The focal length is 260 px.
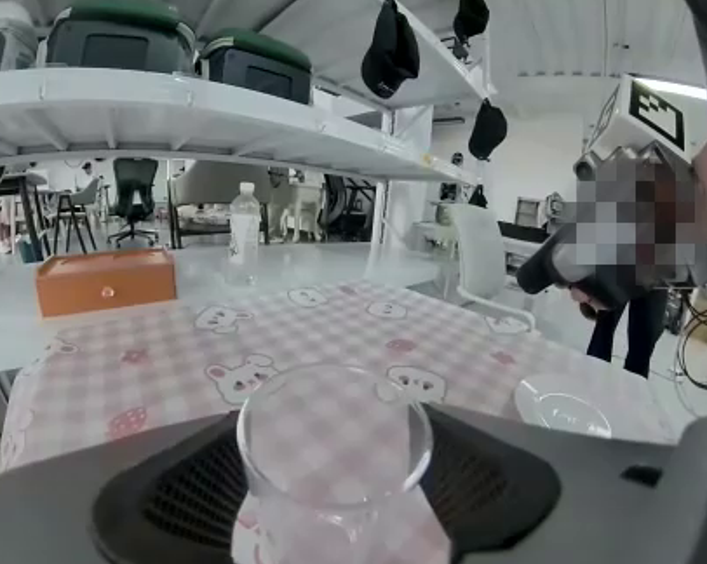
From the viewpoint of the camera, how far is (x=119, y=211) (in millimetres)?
2295

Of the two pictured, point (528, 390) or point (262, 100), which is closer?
point (528, 390)

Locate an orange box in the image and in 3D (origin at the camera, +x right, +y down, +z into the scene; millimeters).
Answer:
(107,281), at (-412, 0, 333)

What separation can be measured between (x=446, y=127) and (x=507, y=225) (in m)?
3.93

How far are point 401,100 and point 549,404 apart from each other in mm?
1508

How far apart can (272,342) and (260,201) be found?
40.54 inches

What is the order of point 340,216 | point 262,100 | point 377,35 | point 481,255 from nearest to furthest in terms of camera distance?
point 262,100
point 377,35
point 481,255
point 340,216

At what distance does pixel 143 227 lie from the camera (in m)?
2.84

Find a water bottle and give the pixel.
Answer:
[244,227]

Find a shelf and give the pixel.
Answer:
[114, 103]

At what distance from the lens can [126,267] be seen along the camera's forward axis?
360 millimetres

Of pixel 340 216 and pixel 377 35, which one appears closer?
pixel 377 35

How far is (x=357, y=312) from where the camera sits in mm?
479

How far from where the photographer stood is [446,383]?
0.30 metres

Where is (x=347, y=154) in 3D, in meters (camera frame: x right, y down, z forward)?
(-0.014, -0.400, 0.767)

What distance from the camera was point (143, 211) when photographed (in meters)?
2.48

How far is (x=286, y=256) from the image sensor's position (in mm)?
917

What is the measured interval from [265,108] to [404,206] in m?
1.31

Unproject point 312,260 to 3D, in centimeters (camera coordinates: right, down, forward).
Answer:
(-14.1, -7.6, 89.7)

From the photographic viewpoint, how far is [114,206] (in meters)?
2.27
